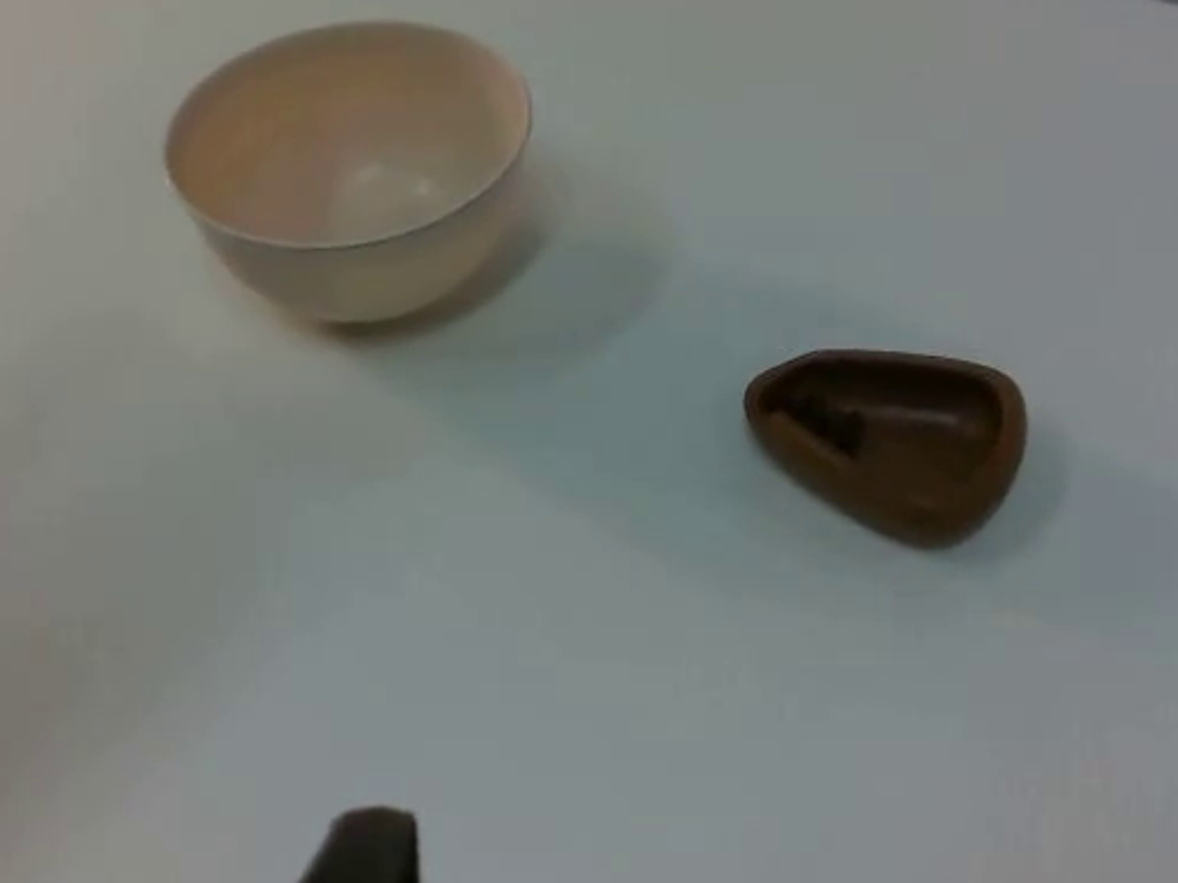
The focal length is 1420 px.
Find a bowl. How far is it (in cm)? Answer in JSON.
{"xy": [343, 160], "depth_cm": 62.7}
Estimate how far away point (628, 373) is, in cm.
55.4
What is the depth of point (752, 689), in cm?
45.6
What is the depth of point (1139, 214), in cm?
59.1
